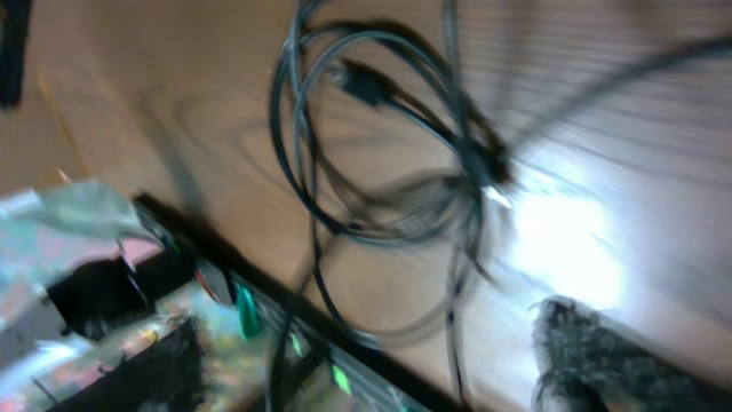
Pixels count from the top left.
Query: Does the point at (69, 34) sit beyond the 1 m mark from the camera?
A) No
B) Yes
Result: A) No
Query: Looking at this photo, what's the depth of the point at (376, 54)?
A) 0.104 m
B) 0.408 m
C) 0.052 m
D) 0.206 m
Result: D) 0.206 m
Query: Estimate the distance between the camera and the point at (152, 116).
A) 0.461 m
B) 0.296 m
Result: A) 0.461 m
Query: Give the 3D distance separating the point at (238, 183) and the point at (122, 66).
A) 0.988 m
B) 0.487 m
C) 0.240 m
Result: C) 0.240 m
